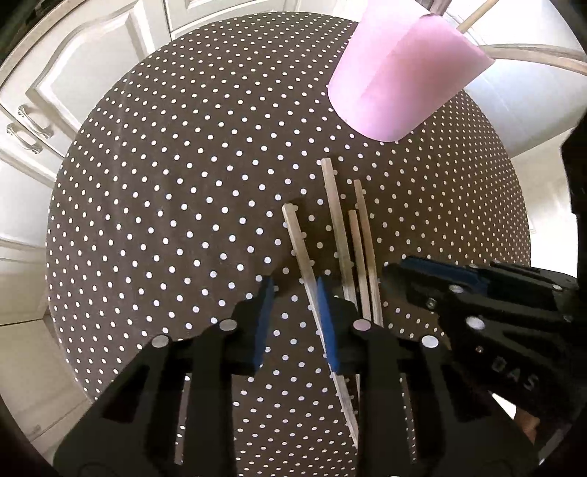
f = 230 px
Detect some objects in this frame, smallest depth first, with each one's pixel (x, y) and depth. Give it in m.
- wooden stick: [349, 291], 0.125 m
- wooden stick: [299, 249], 0.126 m
- wooden stick: [361, 272], 0.130 m

